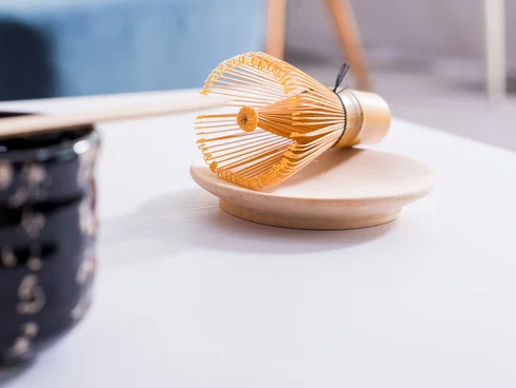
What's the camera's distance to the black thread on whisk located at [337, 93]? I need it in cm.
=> 57.7 centimeters
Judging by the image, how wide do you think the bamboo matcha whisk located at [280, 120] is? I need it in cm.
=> 6.0 centimeters
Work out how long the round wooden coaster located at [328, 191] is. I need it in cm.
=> 11.1 centimeters
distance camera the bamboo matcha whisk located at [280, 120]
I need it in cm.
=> 57.6 centimeters
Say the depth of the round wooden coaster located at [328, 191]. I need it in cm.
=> 55.0 centimeters
